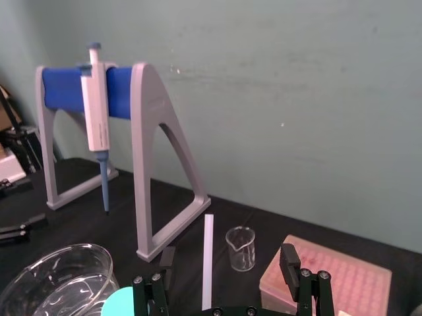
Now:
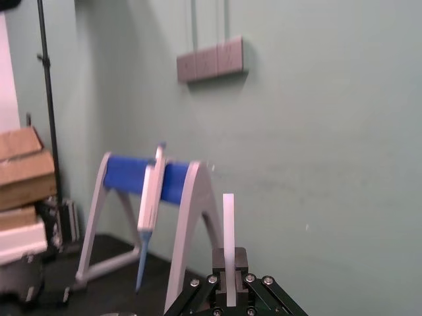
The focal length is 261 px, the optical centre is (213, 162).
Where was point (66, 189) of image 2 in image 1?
[28, 116]
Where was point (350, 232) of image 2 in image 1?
[325, 125]
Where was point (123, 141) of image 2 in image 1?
[72, 52]
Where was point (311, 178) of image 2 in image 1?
[285, 70]
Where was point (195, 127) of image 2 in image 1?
[149, 23]
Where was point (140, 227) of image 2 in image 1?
[91, 148]
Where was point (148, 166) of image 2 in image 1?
[83, 75]
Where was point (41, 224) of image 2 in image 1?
[12, 156]
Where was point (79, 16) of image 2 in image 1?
out of view
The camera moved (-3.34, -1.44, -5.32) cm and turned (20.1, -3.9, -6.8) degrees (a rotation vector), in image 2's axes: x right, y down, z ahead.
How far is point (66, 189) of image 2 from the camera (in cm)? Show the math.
Same point in image 1: (28, 116)
Lens distortion: small
With the camera's turn undone = (28, 116) rotated by (-20.1, 3.9, 6.8) degrees = (57, 189)
Disparity in x = 57 - 66 = -9 px, too small to triangulate
Depth by eye ~ 167.2 cm
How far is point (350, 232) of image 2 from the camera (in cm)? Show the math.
Same point in image 1: (325, 125)
Lens distortion: small
With the camera's turn undone = (325, 125) rotated by (-20.1, 3.9, 6.8) degrees = (348, 233)
Disparity in x = 348 - 350 = -2 px, too small to triangulate
Depth by eye ~ 62.3 cm
